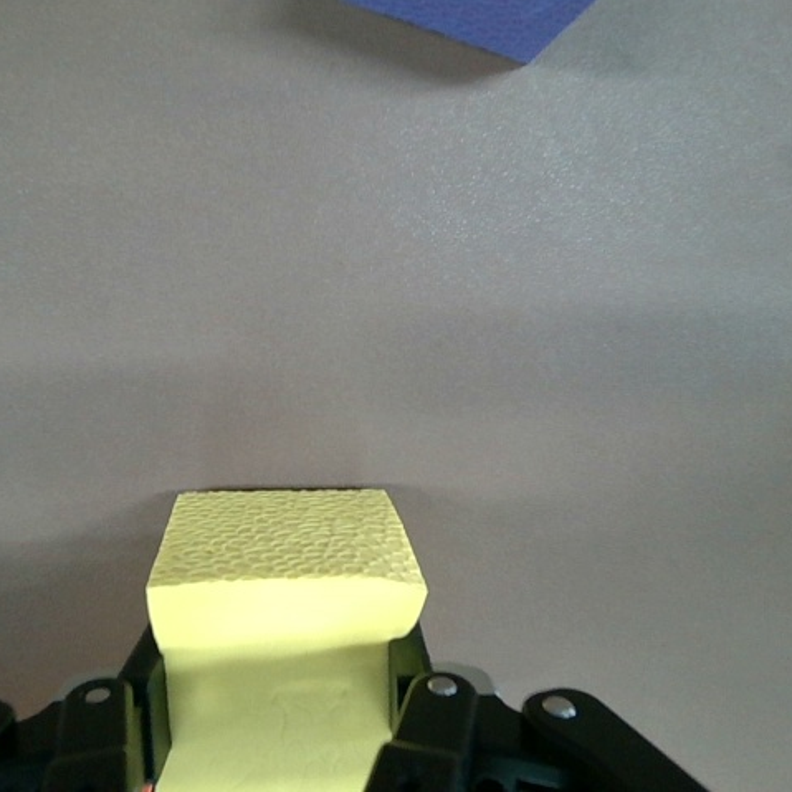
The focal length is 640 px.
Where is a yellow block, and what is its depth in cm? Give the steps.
Position in the image: (281, 592)
Edge pixels: (157, 640), (387, 640)
Size in pixels = 387 - 157 = 230 px
True size: about 4.6 cm
Depth = focal length * true size / size in pixels = 640 * 4.6 / 230 = 12.8 cm
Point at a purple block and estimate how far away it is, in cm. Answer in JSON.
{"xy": [510, 27], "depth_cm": 16.4}
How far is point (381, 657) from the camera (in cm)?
12.9
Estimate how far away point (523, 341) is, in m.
0.195
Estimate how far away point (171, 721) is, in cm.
13.3
